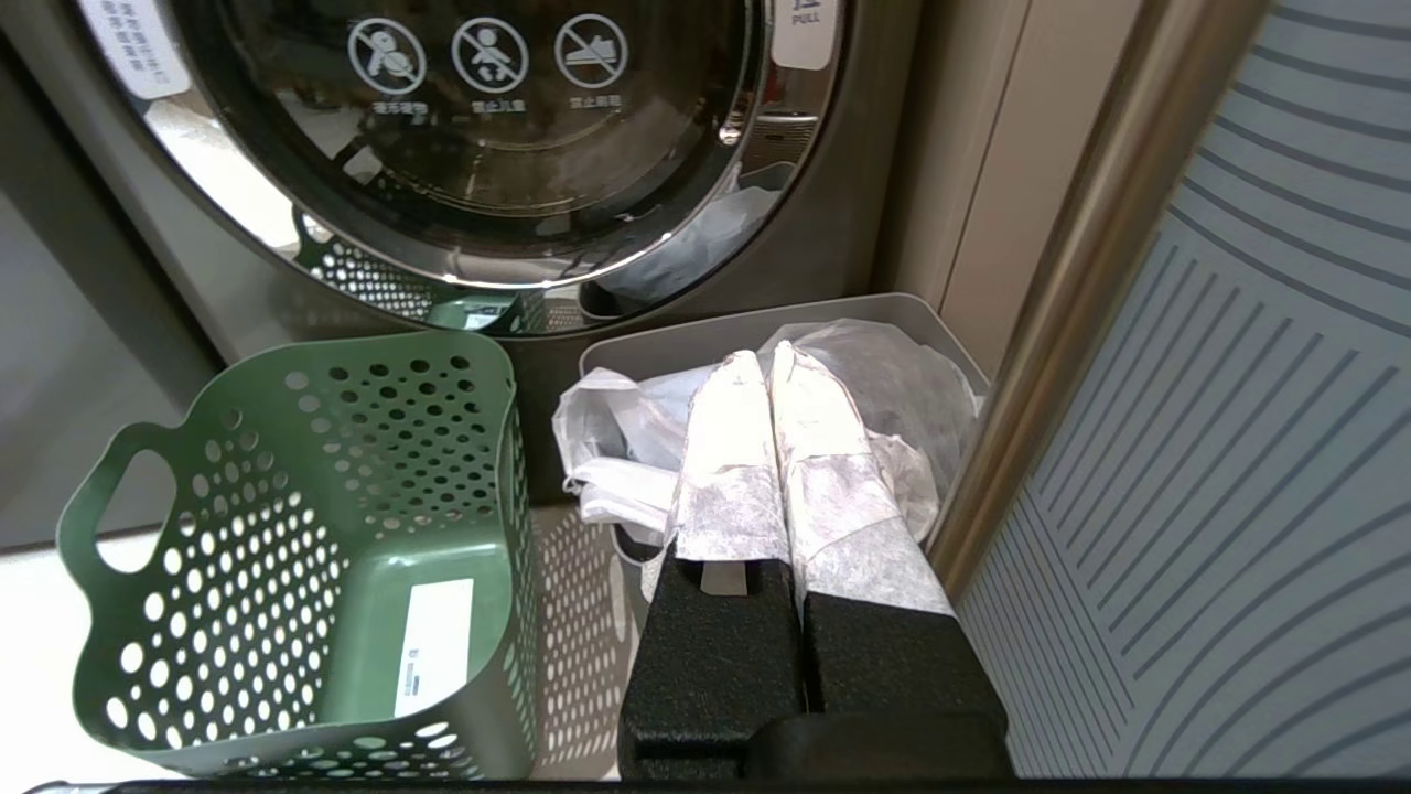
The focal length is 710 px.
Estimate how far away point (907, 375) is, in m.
0.625
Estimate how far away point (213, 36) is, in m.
0.489
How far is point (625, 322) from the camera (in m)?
0.700
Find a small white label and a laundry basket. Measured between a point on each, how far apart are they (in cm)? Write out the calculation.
Small white label: at (438, 610), depth: about 80.7 cm
Laundry basket: at (311, 646), depth: about 73.2 cm
Difference across the image: about 10.5 cm
Depth difference = 80.7 - 73.2 = 7.5 cm
Straight-line distance = sqrt(difference across the image^2 + depth difference^2) = sqrt(10.5^2 + 7.5^2) = 12.9 cm
